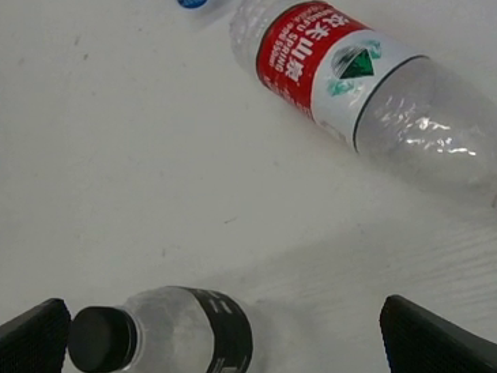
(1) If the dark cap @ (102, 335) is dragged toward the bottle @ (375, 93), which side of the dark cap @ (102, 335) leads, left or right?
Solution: right
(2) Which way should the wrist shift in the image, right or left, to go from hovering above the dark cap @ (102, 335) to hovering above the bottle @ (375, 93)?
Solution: right
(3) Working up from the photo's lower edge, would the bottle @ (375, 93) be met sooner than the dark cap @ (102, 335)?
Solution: no
